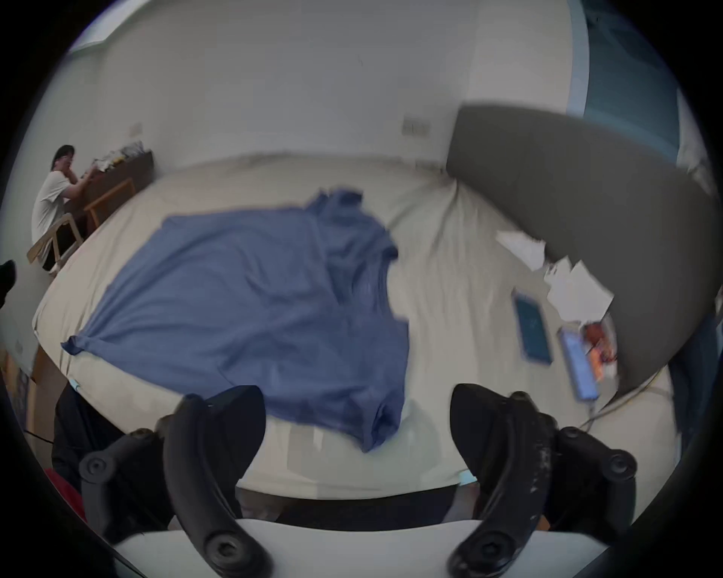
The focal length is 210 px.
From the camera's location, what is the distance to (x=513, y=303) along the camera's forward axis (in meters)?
0.30

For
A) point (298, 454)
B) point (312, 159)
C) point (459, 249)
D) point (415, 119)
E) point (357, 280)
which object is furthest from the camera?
point (415, 119)

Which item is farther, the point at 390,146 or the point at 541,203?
the point at 390,146

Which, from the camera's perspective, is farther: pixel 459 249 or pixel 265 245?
pixel 459 249

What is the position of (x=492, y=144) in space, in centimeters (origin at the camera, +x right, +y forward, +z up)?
(57.0, 67.5, 63.1)

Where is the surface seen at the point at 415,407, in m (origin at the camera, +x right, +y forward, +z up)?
(0.056, 0.199, -0.125)

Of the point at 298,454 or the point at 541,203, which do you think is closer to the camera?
the point at 298,454

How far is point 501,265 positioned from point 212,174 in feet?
3.19

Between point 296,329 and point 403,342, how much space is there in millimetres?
122

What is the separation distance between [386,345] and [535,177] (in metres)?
0.74

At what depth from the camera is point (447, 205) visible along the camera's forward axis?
51.4 cm

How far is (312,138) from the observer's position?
1.08m

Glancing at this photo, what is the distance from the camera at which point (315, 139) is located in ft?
3.58

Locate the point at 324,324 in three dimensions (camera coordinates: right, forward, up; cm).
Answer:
(-4.4, 24.4, -4.0)

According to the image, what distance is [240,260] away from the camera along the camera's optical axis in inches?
11.77

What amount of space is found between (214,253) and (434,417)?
1.317ft

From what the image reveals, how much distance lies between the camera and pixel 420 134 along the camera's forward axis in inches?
42.95

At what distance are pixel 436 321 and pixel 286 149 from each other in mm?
1057

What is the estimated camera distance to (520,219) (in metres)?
0.60

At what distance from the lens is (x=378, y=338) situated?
241 millimetres

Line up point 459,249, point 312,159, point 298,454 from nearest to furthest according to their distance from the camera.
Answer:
point 298,454 → point 459,249 → point 312,159

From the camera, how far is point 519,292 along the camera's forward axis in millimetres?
319

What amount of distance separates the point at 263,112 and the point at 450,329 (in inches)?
58.51
